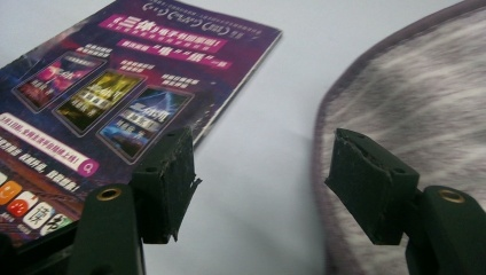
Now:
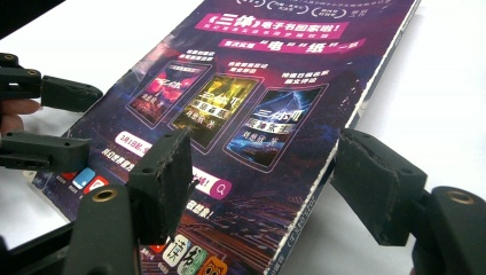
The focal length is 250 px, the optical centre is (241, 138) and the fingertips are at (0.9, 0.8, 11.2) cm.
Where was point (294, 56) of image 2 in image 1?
[176, 61]
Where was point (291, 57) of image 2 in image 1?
[174, 62]
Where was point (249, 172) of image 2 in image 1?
[115, 158]
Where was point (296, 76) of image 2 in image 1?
[173, 78]
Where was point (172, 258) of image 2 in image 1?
[34, 221]
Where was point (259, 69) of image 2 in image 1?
[146, 69]
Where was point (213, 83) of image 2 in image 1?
[103, 77]
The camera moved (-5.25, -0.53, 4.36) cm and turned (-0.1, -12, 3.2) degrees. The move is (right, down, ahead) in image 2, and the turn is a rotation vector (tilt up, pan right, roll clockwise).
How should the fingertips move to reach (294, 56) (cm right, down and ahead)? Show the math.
In image 1: (176, 61)
Lens distortion: small
Corrected for the turn = (176, 61) rotated by (0.1, 12, -3.2) degrees = (226, 65)
Parallax in x = 226 − 294 = -68 px
Pixels from centre = 226 − 241 = -15 px
Depth = (focal length × move right − pixels from centre × move ahead) / parallax = (250 × (-5.25) − (-15) × 4.36) / (-68) = (-1312.5 − (-65.4)) / (-68) = -1247.1 / (-68) = 18.3 cm
Right of the camera = (x − centre x) × depth / focal length = (294 − 241) × 18.3 / 250 = 3.9 cm
Down from the camera = (y − centre y) × depth / focal length = (56 − 138) × 18.3 / 250 = -6.0 cm
Offset = (right, down, depth) − fingertips = (3.9, -6.0, 18.3) − (0.9, 0.8, 11.2) = (3.0, -6.8, 7.1) cm
If I closed now, would that point be between the fingertips? no
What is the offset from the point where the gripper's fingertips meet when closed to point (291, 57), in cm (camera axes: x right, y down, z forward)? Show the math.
In image 1: (174, 62)
Lens distortion: small
Corrected for the turn = (174, 62) rotated by (0.1, 12, -3.2) degrees = (224, 66)
Parallax in x = 224 − 291 = -67 px
Pixels from centre = 224 − 241 = -17 px
Depth = (focal length × move right − pixels from centre × move ahead) / parallax = (250 × (-5.25) − (-17) × 4.36) / (-67) = (-1312.5 − (-74.12)) / (-67) = -1238.38 / (-67) = 18.5 cm
Right of the camera = (x − centre x) × depth / focal length = (291 − 241) × 18.5 / 250 = 3.7 cm
Down from the camera = (y − centre y) × depth / focal length = (57 − 138) × 18.5 / 250 = -6.0 cm
Offset = (right, down, depth) − fingertips = (3.7, -6.0, 18.5) − (0.9, 0.8, 11.2) = (2.8, -6.8, 7.3) cm
If I closed now, would that point be between the fingertips? no
